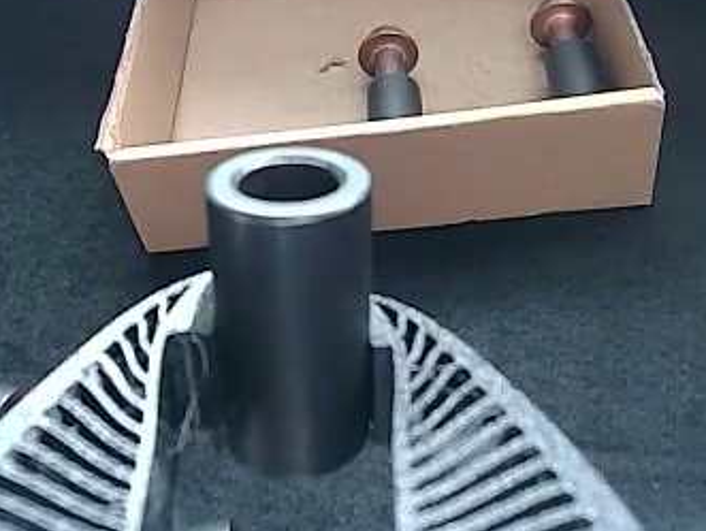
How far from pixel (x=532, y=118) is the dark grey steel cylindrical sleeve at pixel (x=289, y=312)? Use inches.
The distance is about 7 inches.
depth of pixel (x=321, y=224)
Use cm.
Maybe 11 centimeters.
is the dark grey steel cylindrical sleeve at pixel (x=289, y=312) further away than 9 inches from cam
No
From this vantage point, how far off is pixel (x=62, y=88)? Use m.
The camera is 0.38 meters from pixel (x=62, y=88).
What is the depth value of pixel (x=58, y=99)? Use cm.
The depth is 37 centimeters.
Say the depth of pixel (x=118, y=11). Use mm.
Pixel (x=118, y=11) sits about 411 millimeters away.
